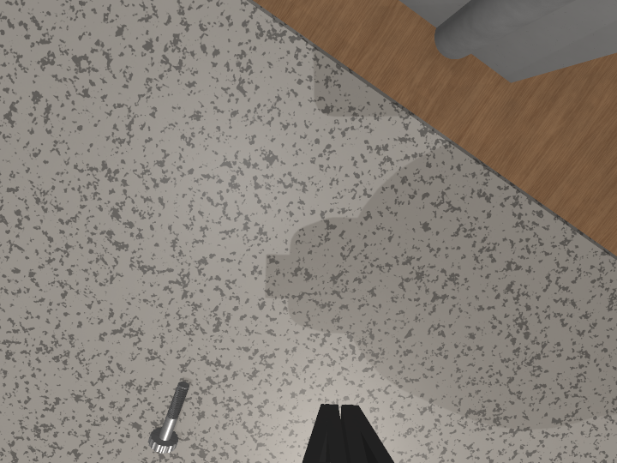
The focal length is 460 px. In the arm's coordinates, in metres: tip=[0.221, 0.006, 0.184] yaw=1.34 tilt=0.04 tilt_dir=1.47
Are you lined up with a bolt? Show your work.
Bolt: at (166, 433)
Where the gripper would land: (313, 282)
Error right in the picture ≈ -0.070 m
Error up in the picture ≈ -0.076 m
Picture right, in the arm's axes = (cos(yaw), sin(yaw)) = (cos(1.34), sin(1.34)) = (0.229, 0.973)
Picture up, in the arm's axes = (-sin(yaw), cos(yaw)) = (-0.973, 0.229)
Move = error right × picture right + error up × picture up = -0.070 × (0.229, 0.973) + (-0.076) × (-0.973, 0.229) = (0.058, -0.086) m
New position = tip + move = (0.221, 0.006) + (0.058, -0.086) = (0.279, -0.080) m
Length of the move = √(0.058² + (-0.086)²) = 0.104 m
Lined up (within 0.02 m)? 0.104 ≥ 0.02, so no
